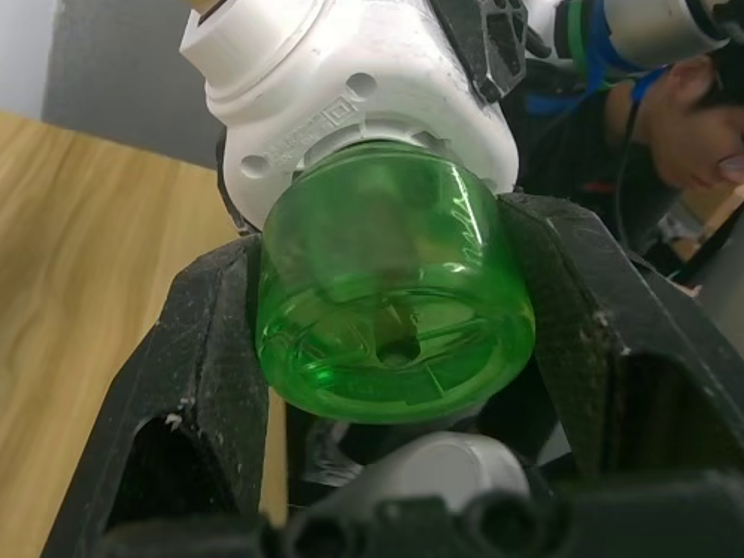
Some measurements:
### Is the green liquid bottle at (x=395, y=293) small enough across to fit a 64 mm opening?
Yes

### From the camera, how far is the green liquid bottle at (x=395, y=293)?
81 mm

